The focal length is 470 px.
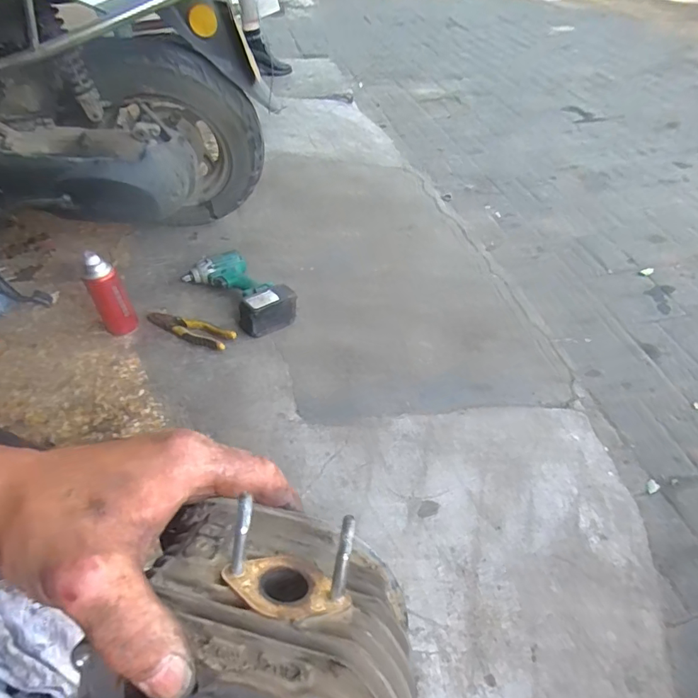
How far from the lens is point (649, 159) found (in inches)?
68.59

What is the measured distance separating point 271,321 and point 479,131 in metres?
1.497

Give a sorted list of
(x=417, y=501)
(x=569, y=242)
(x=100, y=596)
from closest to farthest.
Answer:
(x=100, y=596) → (x=417, y=501) → (x=569, y=242)

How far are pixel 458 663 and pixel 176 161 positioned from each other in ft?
3.095

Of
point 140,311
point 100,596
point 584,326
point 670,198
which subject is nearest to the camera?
point 100,596

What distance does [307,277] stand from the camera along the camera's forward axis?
1085mm

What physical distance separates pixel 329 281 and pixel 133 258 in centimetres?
46.4

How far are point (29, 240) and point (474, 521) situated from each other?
119.1cm

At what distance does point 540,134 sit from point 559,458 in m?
1.593

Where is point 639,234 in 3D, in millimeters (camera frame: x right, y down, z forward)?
(873, -345, 1401)

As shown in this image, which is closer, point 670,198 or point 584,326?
point 584,326

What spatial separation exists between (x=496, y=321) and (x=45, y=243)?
106.8 centimetres

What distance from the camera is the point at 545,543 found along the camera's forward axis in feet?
2.373

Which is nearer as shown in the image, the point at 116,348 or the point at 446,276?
the point at 116,348

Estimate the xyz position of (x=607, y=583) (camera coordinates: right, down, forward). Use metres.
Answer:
(0.391, 0.355, 0.705)

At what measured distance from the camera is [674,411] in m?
0.976

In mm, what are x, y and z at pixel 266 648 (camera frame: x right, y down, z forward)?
(-31, 113, 176)

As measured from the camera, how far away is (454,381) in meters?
0.929

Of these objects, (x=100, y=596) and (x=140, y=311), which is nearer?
(x=100, y=596)

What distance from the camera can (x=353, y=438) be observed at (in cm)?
78.4

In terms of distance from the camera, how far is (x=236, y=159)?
1.020 metres

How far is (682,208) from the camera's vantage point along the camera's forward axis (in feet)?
4.896

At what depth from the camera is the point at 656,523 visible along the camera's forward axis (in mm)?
818
